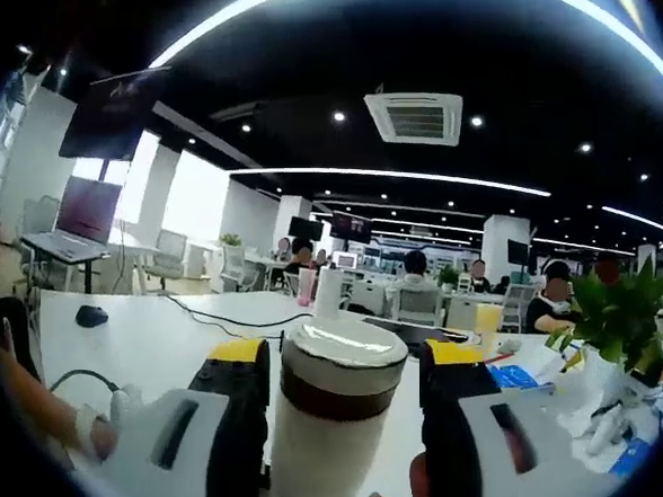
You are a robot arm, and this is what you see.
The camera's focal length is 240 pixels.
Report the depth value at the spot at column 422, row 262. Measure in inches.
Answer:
84.8 inches
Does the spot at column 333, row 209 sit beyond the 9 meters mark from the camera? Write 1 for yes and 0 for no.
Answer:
0
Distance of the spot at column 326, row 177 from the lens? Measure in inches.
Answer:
205.0 inches
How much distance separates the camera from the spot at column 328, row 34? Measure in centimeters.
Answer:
149.7 centimeters
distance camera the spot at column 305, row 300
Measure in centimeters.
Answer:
113.4 centimeters
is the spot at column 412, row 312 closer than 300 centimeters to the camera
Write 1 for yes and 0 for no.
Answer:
1
